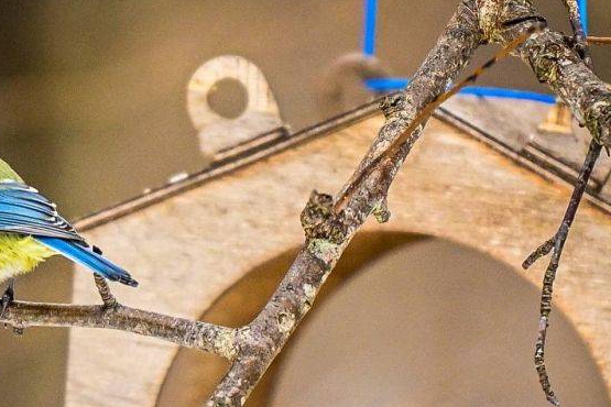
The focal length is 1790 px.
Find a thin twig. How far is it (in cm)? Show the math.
Location: (555, 266)
Opposite edges: (544, 394), (592, 141)
Size in the image = sqrt((592 - 544)^2 + (394 - 141)^2) = 258 px
True size ≈ 8.8 cm
Distance from the camera = focal length * true size / size in the image = 1790 * 8.8 / 258 = 61.1 cm
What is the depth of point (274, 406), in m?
0.941
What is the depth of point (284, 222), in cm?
72.0
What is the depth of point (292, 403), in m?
0.944
